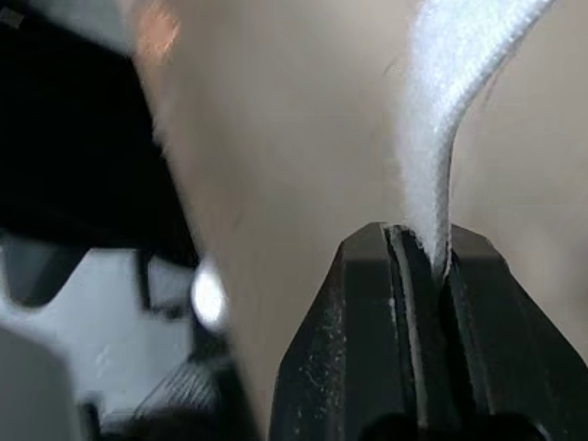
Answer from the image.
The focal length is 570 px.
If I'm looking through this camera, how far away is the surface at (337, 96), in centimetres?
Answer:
15.5 cm.
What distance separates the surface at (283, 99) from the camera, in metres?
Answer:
0.171 m.
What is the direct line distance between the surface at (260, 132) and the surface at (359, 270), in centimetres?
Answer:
10.9 cm.
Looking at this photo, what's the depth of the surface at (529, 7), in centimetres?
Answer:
6.6 cm.
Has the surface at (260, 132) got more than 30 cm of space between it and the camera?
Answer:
No.
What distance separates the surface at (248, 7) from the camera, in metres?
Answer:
0.196 m.
